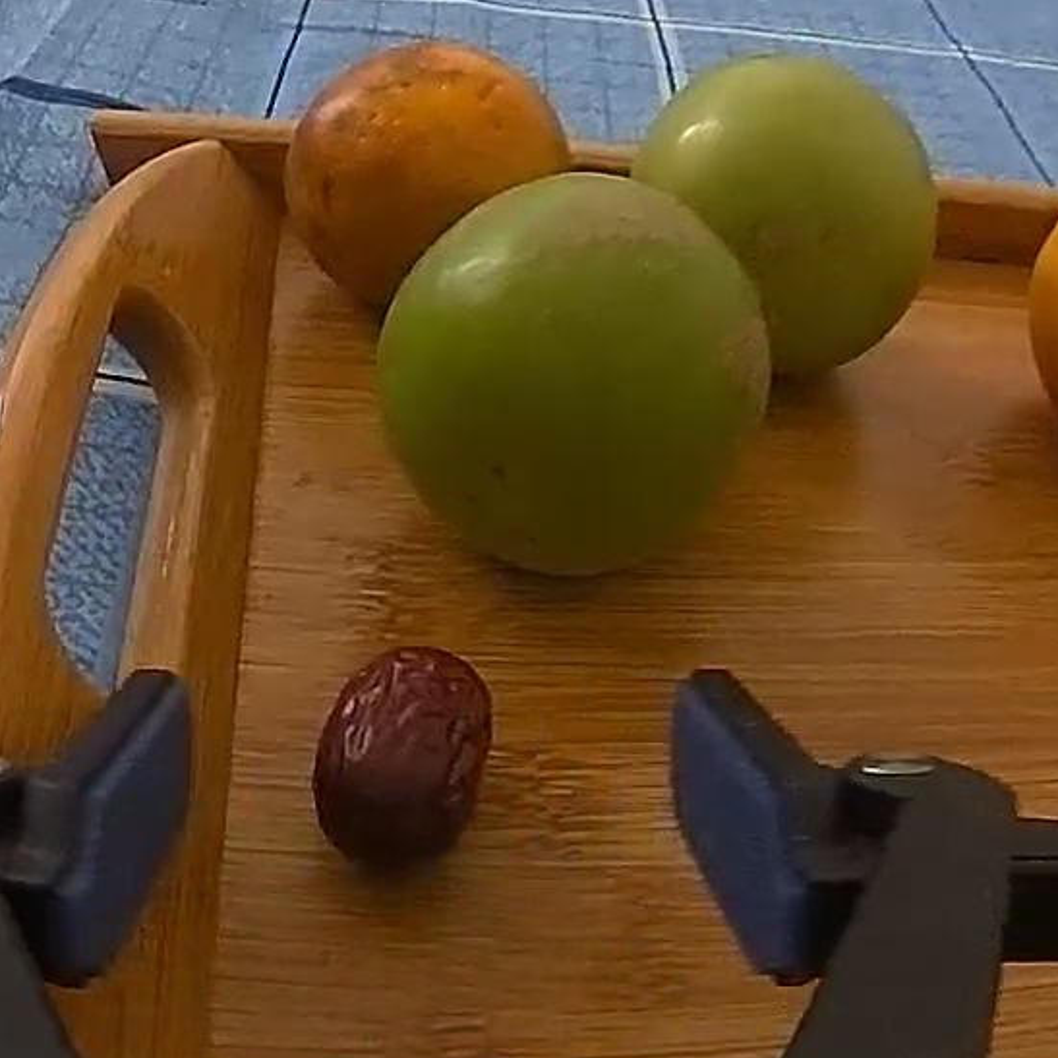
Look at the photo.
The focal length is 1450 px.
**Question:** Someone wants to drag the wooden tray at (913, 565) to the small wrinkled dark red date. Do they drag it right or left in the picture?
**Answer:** left

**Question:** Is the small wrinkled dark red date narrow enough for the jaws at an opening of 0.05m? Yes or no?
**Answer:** yes

